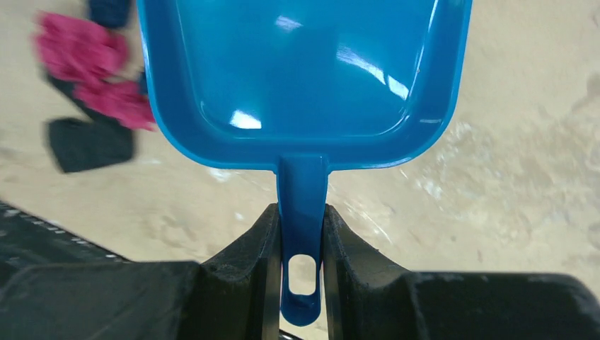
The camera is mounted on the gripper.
Please tell me the depth of the blue dustpan located at <304, 78> as seen from the camera. In centimeters, please. A rough figure will do.
Answer:
~13 centimetres
I need to know: is pixel <33, 258> over 18 centimetres from the camera?
Answer:
yep
What is the distance between the camera and pixel <482, 57>, in centimeters? A rough figure will do.
Answer:
~26 centimetres
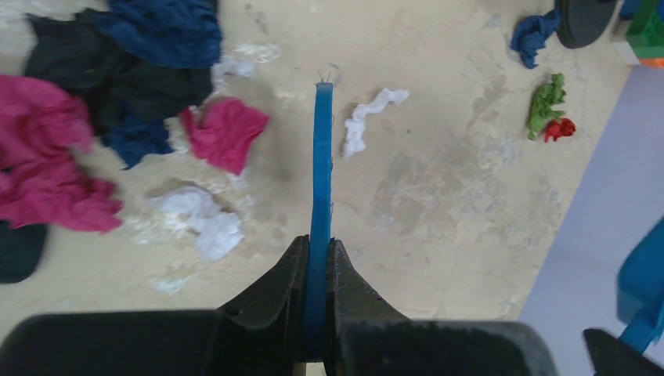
Please tell me the depth of pixel <398, 307> as seen from the camera. In centimeters, please. A rough figure will do.
Answer:
~40 centimetres
I need to know: is the green wad located at <547, 101> over 81 centimetres from the camera?
Answer:
nope
What is the distance between the camera and the red wad located at <561, 129>, in centimeters? A rough figure will do.
Answer:
~44 centimetres
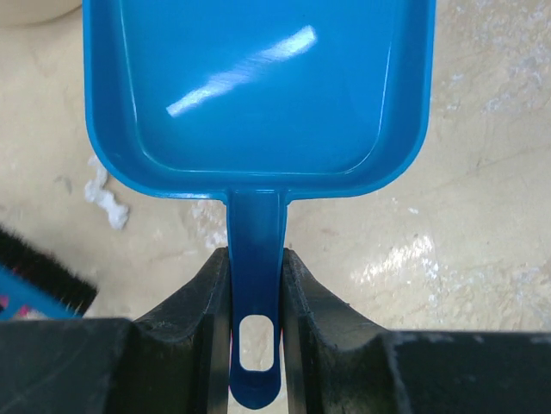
Please tell me the depth of the blue dustpan located at <259, 86> as seen from the camera. In centimeters, please. A rough figure will do.
Answer:
~14 centimetres
I need to know: is pixel <48, 220> over 20 centimetres from the camera?
Answer:
yep
What is the distance between the camera and pixel <385, 65>, in centimeters? A rough figure will do.
Answer:
~14 centimetres
